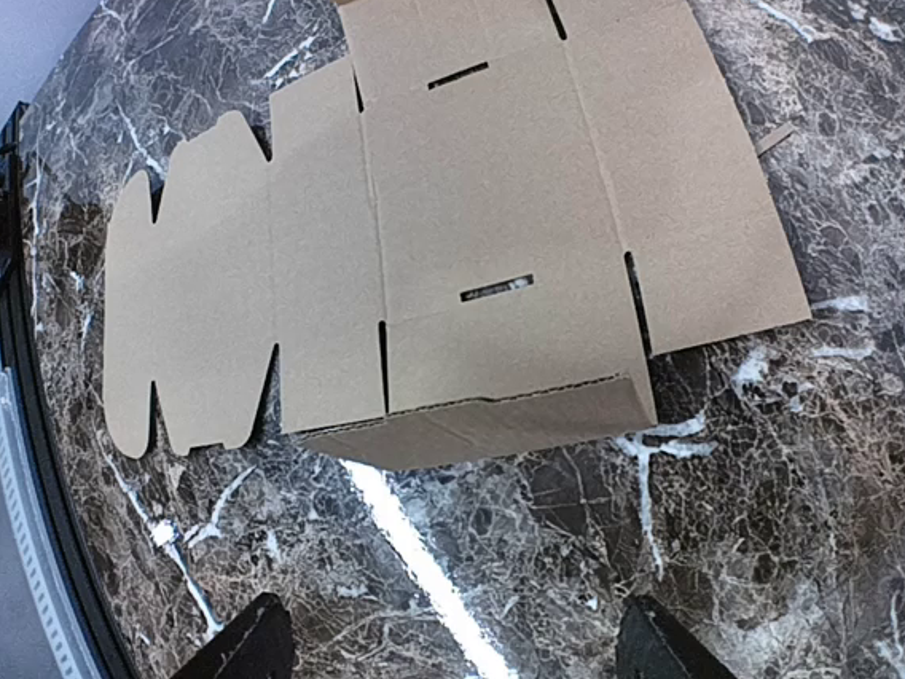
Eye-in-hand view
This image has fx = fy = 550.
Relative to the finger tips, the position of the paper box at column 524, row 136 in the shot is higher.
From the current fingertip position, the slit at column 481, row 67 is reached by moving 0.011 meters right, 0.105 meters up and 0.200 meters forward.
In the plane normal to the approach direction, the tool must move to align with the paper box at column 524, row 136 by 0.028 meters right and 0.074 meters up.
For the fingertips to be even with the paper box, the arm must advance 0.170 meters.
